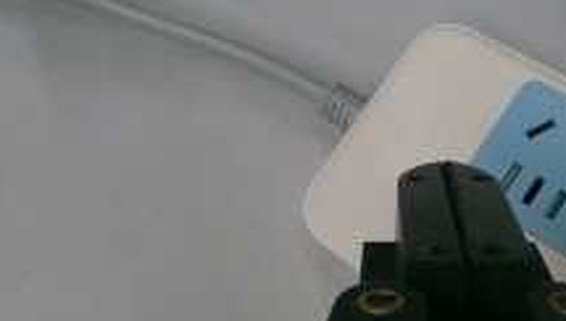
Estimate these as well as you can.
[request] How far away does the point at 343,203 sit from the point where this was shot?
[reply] Depth: 0.149m.
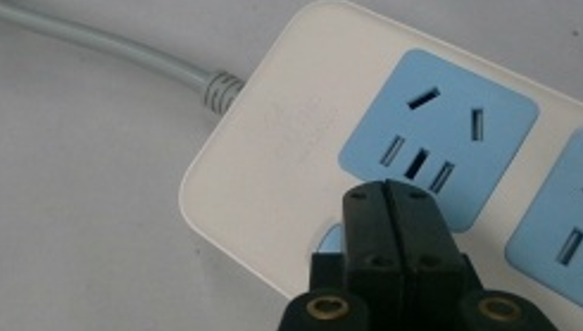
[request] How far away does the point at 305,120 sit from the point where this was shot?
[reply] Depth: 0.126m.
